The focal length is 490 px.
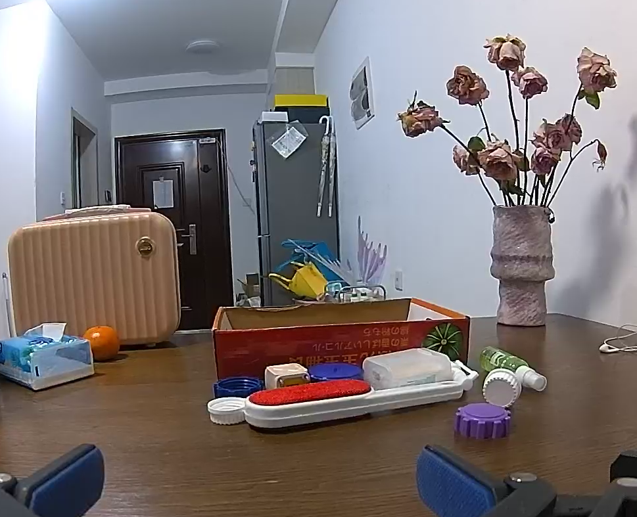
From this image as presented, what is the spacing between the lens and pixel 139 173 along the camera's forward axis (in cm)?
494.2

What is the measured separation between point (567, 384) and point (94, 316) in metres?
0.74

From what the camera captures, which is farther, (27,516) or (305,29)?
(305,29)

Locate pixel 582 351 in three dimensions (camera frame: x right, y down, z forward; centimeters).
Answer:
(42.8, 13.4, 69.9)

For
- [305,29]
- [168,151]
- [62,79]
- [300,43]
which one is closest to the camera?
[62,79]

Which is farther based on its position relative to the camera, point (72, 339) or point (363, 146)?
point (363, 146)

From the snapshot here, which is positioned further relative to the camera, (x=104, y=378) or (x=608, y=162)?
(x=608, y=162)

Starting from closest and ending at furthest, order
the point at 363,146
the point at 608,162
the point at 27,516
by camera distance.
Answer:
the point at 27,516, the point at 608,162, the point at 363,146

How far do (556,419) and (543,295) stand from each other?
1.863 feet

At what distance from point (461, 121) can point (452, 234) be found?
41.7 centimetres

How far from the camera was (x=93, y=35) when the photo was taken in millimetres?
3476

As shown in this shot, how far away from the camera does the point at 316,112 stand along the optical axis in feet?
11.79

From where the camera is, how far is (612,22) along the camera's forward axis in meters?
0.83

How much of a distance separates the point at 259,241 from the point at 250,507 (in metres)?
3.30

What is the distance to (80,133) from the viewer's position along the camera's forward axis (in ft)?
12.79

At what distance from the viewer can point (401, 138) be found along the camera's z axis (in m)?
2.22

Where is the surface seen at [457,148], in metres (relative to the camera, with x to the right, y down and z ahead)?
(0.299, -0.240, 1.007)

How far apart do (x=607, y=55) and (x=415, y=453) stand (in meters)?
0.96

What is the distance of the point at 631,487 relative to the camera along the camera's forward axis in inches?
3.03

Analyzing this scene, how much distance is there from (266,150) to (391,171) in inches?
52.33

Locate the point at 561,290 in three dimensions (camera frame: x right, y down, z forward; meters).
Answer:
(0.609, 0.062, 1.120)

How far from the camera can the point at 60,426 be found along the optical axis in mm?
432

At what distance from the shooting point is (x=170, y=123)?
4977 mm
